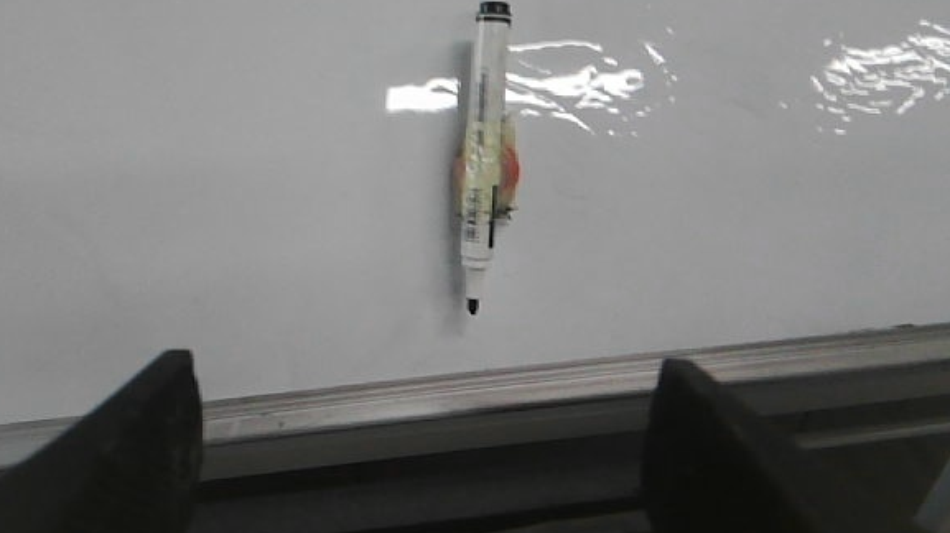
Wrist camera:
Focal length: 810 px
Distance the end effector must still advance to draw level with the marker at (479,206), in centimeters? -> About 22.2 centimeters.
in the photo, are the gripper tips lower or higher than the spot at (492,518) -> In the photo, the gripper tips appear higher than the spot at (492,518).
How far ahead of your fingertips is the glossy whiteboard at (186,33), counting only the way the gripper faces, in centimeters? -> Close to 25.7 centimeters.
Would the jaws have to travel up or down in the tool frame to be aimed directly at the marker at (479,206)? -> Go down.
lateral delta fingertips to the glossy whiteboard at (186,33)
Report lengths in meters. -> That's 0.100 meters left.
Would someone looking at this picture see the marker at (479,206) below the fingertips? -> Nope.
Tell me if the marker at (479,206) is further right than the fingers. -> yep
